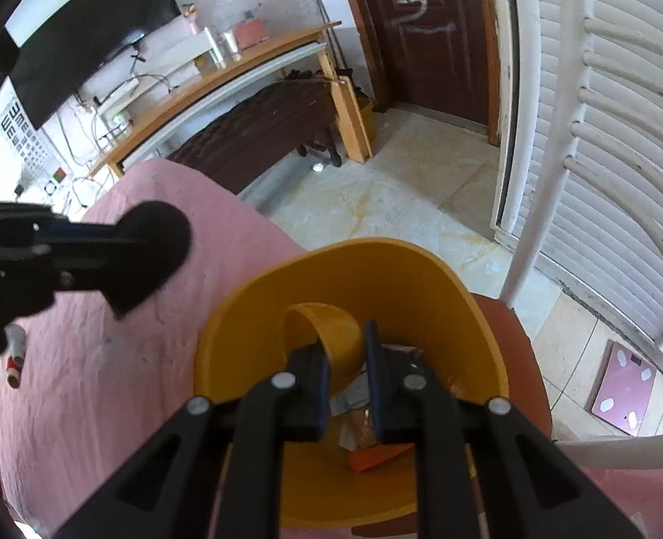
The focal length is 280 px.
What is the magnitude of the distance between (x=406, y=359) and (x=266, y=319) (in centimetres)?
19.4

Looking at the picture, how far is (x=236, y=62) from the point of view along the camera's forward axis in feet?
2.75

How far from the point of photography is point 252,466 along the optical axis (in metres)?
0.05

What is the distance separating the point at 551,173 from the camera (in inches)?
7.70

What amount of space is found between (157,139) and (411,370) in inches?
40.00

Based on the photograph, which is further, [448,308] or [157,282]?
[448,308]

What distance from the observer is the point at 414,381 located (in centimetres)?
7.6

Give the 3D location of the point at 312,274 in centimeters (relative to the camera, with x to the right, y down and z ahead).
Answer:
(-1.7, 0.4, 24.9)

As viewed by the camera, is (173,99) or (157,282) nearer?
(157,282)

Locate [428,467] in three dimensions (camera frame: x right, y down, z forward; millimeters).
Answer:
(20, 43, 46)

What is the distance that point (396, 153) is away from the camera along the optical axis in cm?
133.8

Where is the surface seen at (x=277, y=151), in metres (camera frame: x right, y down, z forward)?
(-0.231, -0.490, 1.076)

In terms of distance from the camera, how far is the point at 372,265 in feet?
0.80

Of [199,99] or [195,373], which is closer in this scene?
[195,373]

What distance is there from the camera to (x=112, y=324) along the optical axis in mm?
117

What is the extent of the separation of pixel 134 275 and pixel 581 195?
798 millimetres

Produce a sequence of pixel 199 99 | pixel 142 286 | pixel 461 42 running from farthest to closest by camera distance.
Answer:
pixel 461 42 → pixel 199 99 → pixel 142 286

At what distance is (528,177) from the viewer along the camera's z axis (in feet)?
1.90

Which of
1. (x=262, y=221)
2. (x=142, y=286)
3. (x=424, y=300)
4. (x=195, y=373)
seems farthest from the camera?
(x=262, y=221)

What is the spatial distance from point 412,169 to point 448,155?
218 mm

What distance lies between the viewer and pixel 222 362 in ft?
0.72

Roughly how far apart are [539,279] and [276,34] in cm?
180.2

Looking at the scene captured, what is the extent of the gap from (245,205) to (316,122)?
3.241 feet
